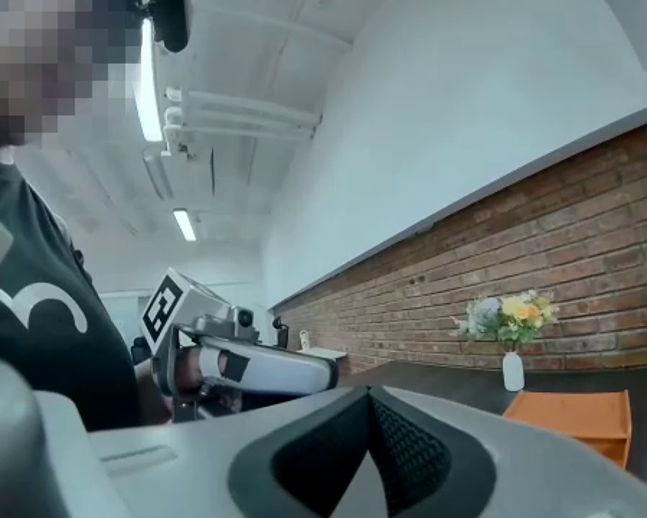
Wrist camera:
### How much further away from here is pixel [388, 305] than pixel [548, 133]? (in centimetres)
85cm

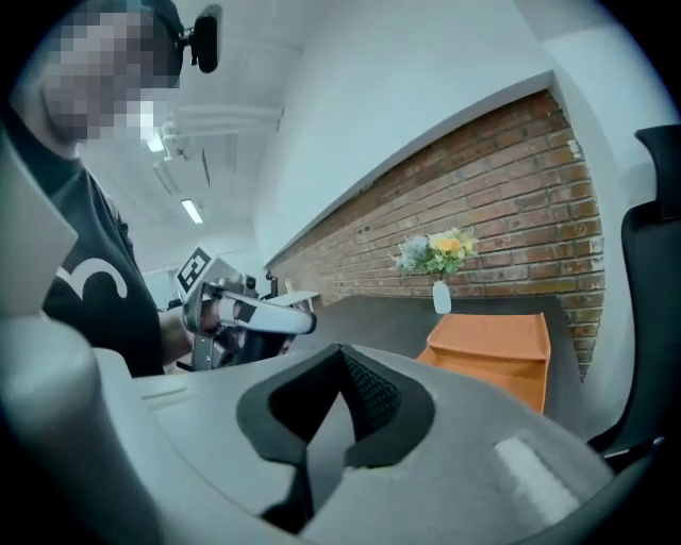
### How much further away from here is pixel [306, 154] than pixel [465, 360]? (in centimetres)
82cm

